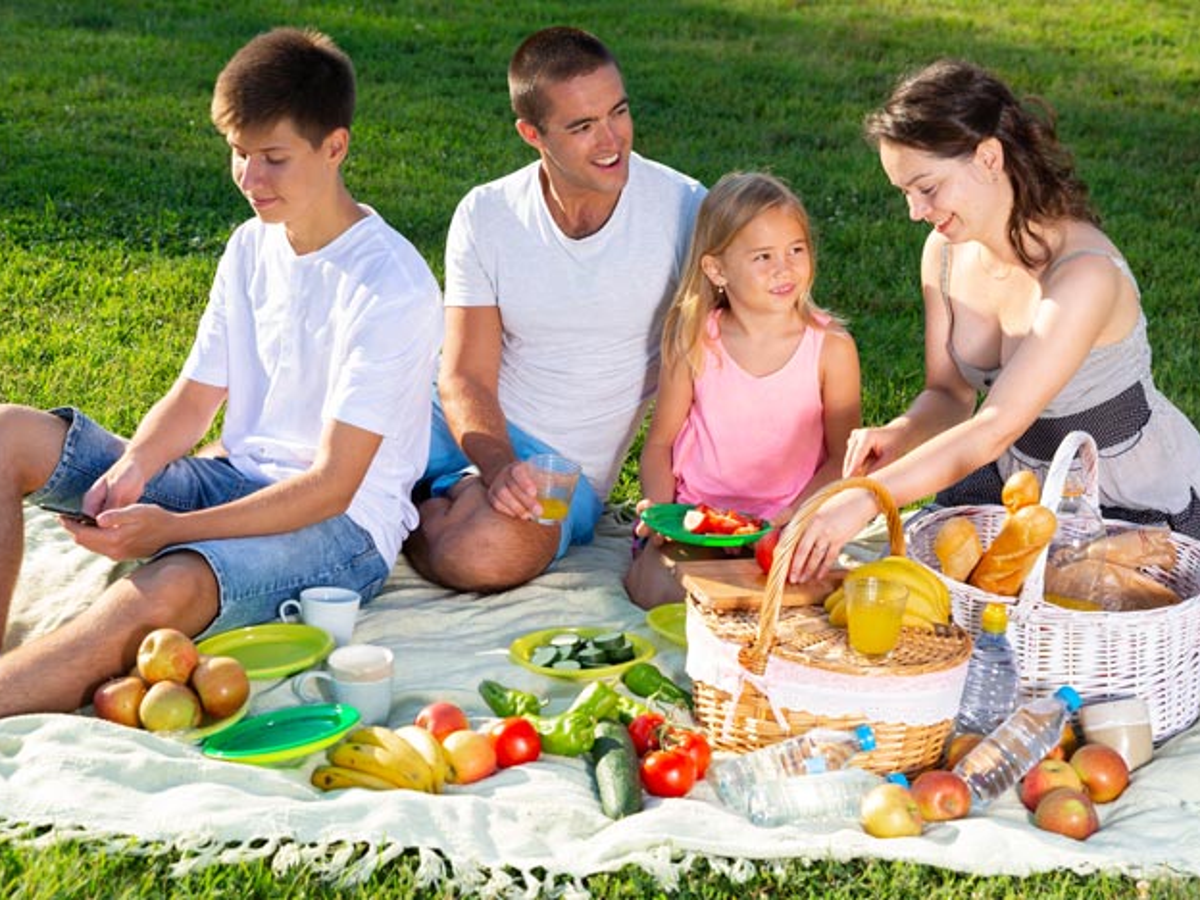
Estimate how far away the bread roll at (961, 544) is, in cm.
475.8
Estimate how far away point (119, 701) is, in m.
4.45
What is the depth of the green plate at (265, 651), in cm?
492.6
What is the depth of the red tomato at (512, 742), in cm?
441.8
